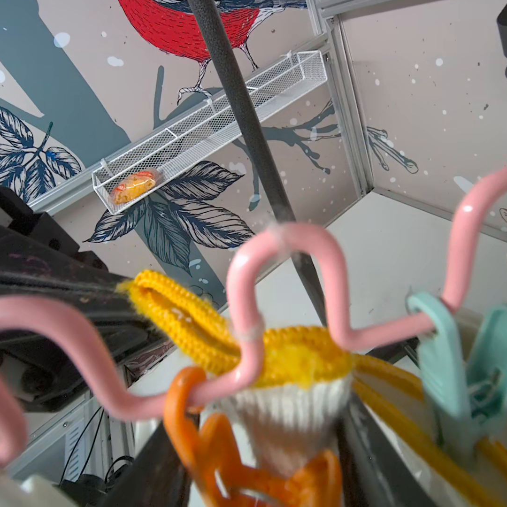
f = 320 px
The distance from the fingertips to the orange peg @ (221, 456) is 2 centimetres.
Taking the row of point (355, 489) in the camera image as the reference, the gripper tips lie above it.
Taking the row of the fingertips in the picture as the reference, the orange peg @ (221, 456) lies below it.
